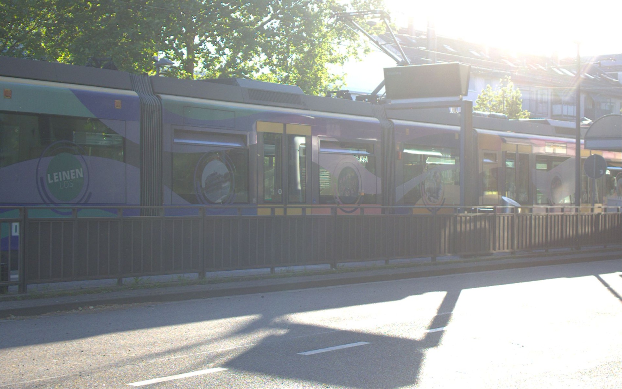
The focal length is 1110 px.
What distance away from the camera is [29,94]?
609 inches

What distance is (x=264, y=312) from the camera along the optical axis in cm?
1275

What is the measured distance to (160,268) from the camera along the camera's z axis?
45.3ft

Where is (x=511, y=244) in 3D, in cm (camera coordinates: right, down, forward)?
(380, 100, 2082)

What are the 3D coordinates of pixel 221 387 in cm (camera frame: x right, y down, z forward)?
(-66, 146, 828)

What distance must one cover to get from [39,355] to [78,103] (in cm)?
718

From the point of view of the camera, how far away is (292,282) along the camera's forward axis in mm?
15258

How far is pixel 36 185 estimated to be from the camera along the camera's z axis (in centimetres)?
1557

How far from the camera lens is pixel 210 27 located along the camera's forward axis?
36.3 meters

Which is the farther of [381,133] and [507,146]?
[507,146]

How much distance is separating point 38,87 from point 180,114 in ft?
9.28

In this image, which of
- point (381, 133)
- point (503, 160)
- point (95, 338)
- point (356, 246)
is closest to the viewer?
point (95, 338)

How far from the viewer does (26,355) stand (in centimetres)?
947

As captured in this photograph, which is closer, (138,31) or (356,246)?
(356,246)

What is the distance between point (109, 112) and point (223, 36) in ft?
68.5

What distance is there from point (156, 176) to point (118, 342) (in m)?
7.20

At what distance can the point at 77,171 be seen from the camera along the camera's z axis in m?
16.1

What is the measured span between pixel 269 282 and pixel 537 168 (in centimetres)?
1373

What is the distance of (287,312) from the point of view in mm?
12735

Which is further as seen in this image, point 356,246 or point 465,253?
point 465,253

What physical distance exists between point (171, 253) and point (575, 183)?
684 inches

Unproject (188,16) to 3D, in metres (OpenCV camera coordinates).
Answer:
(-3.95, -5.67, 36.30)

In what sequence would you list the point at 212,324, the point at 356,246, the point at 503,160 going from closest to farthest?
the point at 212,324
the point at 356,246
the point at 503,160
